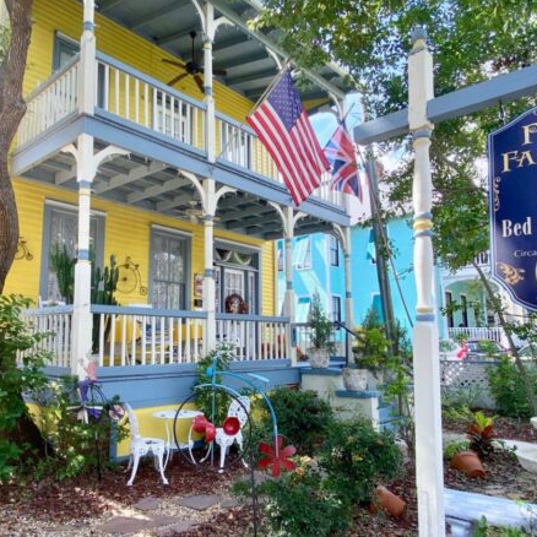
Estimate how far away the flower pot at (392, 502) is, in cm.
447.3
